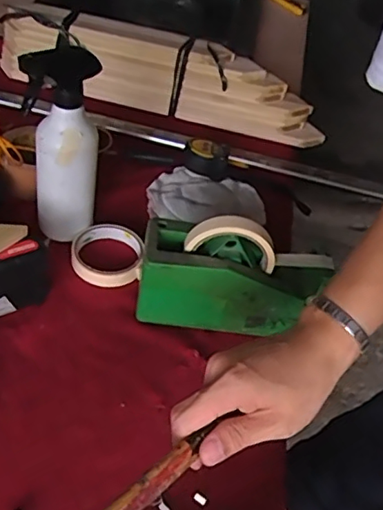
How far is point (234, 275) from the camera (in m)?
0.550
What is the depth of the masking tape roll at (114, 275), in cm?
66.4
